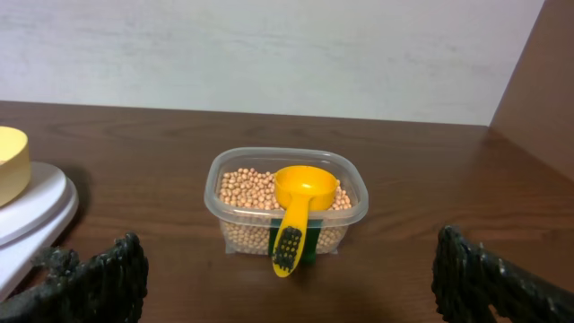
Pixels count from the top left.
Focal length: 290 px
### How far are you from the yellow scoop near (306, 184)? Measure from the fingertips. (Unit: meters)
roughly 0.215 m

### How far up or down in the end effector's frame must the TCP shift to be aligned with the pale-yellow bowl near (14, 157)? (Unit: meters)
0.038 m down

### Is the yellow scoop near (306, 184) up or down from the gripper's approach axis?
down

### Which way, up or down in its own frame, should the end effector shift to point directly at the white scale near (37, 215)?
down

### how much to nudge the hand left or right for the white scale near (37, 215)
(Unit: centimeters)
23.7 cm to the left

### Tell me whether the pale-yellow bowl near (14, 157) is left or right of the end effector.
left

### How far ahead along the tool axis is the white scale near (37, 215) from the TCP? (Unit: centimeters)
roughly 15.5 cm

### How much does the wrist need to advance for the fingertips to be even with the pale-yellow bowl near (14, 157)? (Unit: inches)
roughly 6.7 in

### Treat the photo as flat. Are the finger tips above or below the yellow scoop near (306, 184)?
below

